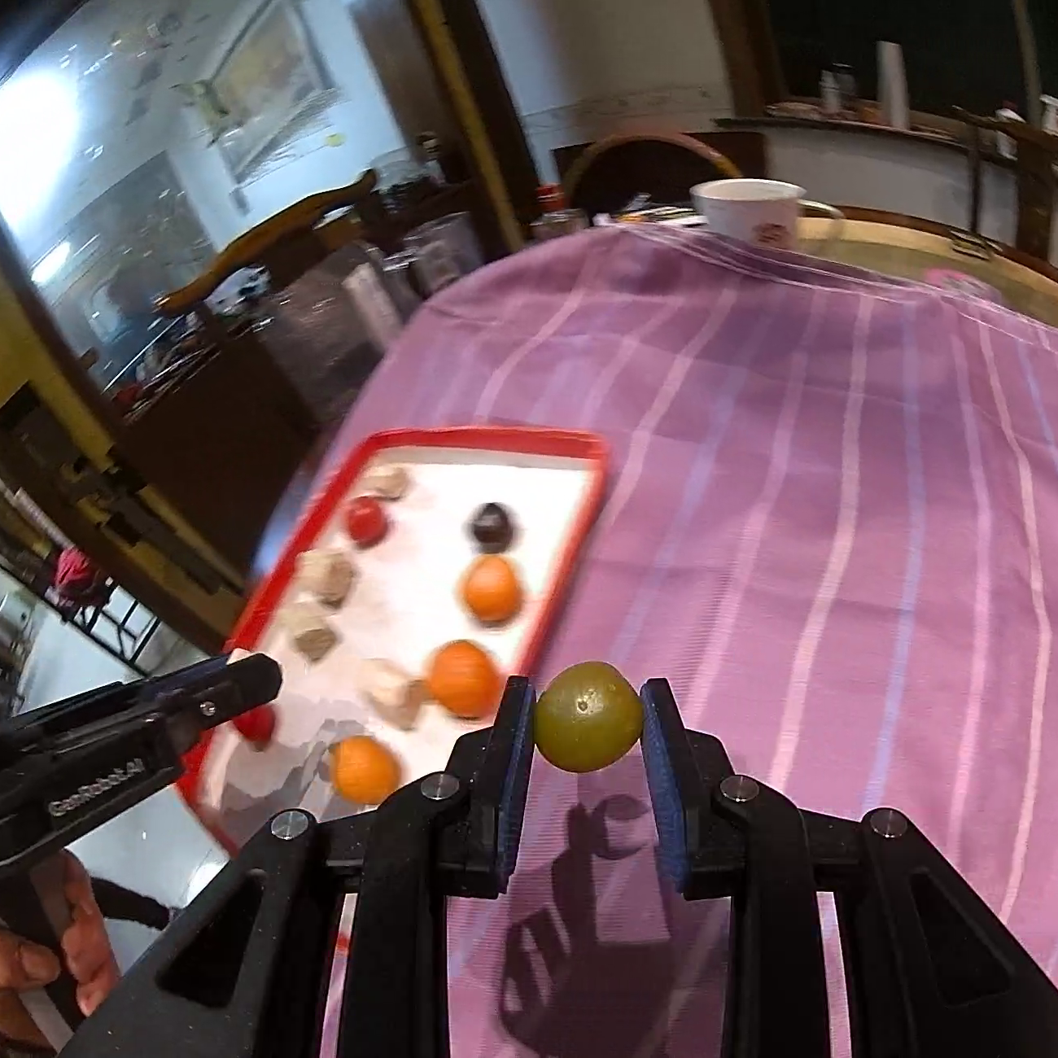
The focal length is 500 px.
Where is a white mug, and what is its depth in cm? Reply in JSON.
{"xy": [754, 211], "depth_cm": 33.6}
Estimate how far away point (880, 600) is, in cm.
20.8
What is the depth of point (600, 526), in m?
0.28
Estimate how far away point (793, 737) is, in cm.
18.6
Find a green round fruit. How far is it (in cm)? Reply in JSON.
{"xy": [588, 710], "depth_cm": 10.8}
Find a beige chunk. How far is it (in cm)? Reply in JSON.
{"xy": [393, 692], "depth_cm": 21.6}
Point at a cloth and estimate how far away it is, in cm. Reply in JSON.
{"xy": [904, 556], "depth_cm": 21.5}
